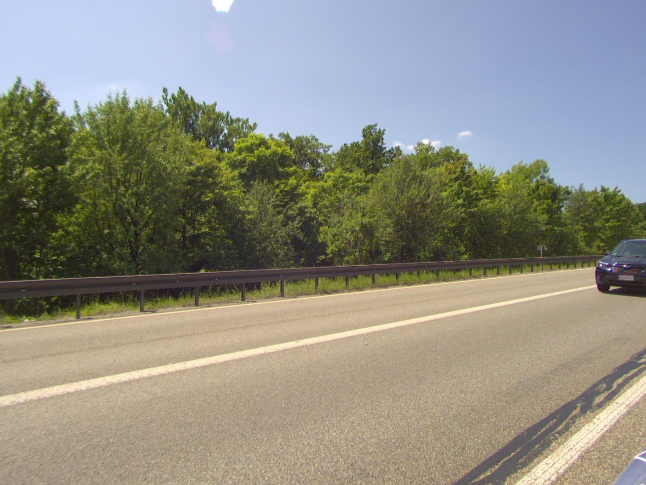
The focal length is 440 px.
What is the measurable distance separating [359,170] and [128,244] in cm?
3135

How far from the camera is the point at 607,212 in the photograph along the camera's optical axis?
170ft

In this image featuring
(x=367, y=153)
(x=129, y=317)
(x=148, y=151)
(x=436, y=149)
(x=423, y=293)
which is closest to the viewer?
(x=129, y=317)

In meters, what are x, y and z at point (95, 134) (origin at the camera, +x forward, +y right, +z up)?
(13.67, -7.32, 3.32)

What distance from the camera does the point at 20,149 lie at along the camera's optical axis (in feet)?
39.4

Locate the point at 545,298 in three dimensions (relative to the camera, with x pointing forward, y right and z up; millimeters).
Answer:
(12113, 5910, -1440)

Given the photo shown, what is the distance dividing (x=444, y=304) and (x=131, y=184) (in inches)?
411

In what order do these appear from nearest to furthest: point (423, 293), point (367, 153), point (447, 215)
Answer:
point (423, 293), point (447, 215), point (367, 153)

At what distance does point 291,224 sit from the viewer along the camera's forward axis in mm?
24581

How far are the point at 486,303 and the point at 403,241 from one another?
13.5 m

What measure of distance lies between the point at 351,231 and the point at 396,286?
11.4m

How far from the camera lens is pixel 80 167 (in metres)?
14.0

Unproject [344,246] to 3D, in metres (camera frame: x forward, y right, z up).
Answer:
(24.81, 1.16, -0.21)

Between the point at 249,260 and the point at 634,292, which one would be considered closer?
the point at 634,292

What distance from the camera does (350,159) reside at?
173ft

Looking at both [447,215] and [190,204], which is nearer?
[190,204]

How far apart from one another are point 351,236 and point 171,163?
1411cm

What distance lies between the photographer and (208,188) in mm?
19026

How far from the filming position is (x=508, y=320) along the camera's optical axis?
28.5 feet

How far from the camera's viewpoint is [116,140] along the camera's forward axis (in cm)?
1445

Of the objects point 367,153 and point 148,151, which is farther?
point 367,153

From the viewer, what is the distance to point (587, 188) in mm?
59833

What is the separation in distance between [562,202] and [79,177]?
4699cm
